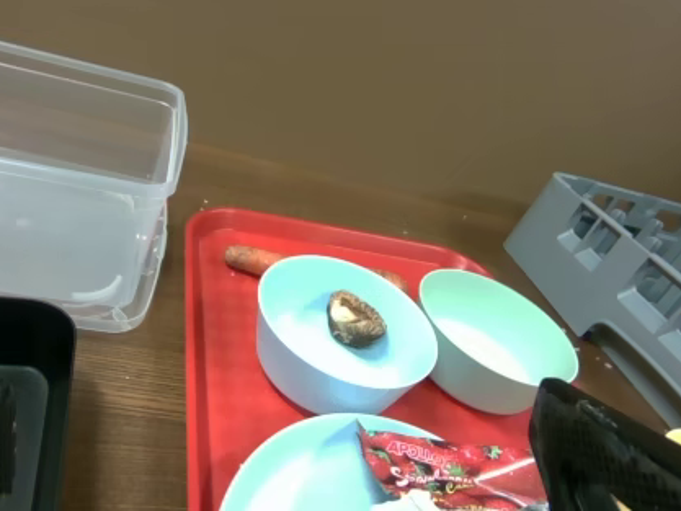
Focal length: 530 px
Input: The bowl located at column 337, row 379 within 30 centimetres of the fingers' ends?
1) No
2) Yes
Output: 2
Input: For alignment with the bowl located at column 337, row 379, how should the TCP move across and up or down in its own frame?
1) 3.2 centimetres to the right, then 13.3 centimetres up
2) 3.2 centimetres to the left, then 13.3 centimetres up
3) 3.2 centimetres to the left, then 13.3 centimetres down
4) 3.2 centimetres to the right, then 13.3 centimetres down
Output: 4
